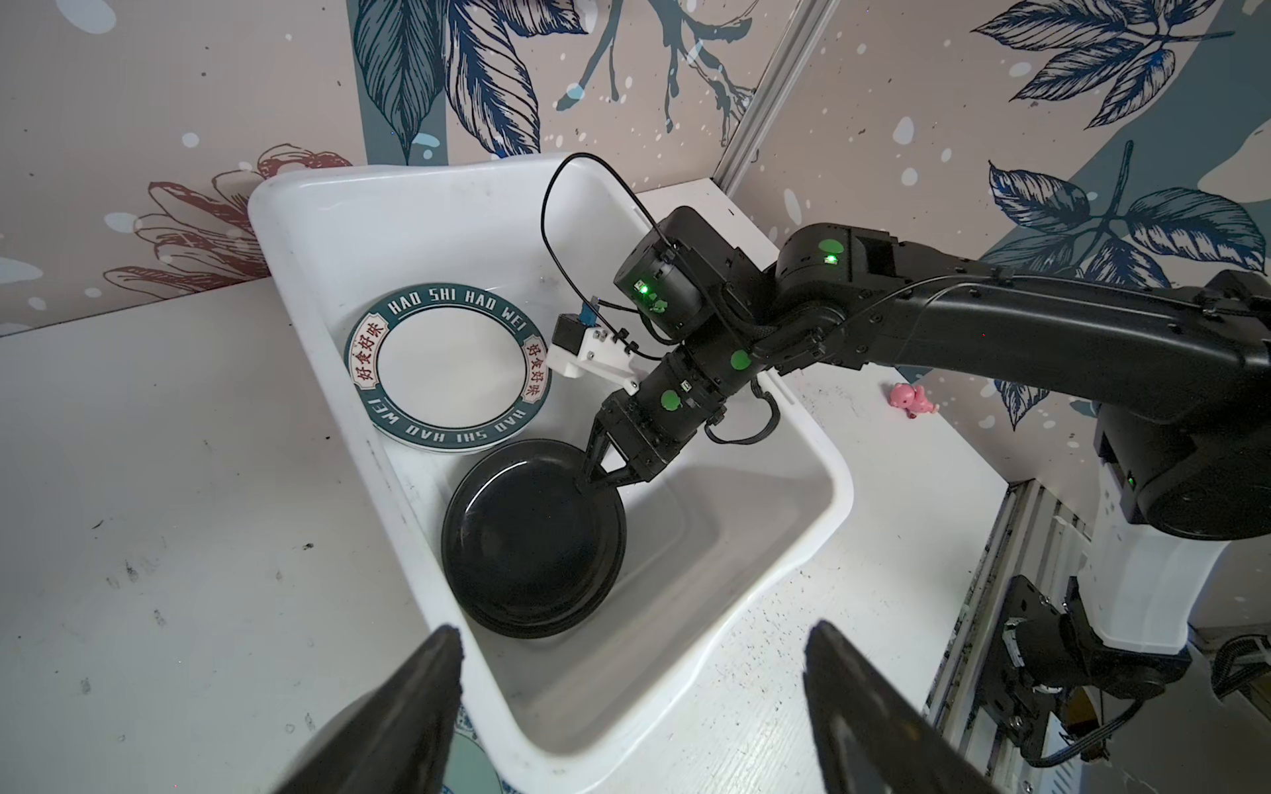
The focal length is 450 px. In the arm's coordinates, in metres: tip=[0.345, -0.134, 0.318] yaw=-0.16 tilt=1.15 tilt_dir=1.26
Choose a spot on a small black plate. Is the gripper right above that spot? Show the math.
Small black plate: pixel (531, 538)
Where the gripper would land: (494, 726)
Error right in the picture ~ 0.009 m
Error up in the picture ~ 0.124 m
Picture right, in the arm's axes = (cos(yaw), sin(yaw)) = (cos(-0.16), sin(-0.16)) = (0.987, -0.159)
Picture up, in the arm's axes = (-sin(yaw), cos(yaw)) = (0.159, 0.987)
Move = error right * picture right + error up * picture up = 0.009 * (0.987, -0.159) + 0.124 * (0.159, 0.987) = (0.029, 0.121) m
Goal = tip + move = (0.345, -0.134) + (0.029, 0.121) = (0.374, -0.013) m
Length of the move = sqrt(0.029**2 + 0.121**2) = 0.124 m
Lined up (within 0.02 m)? 0.124 >= 0.02, so no
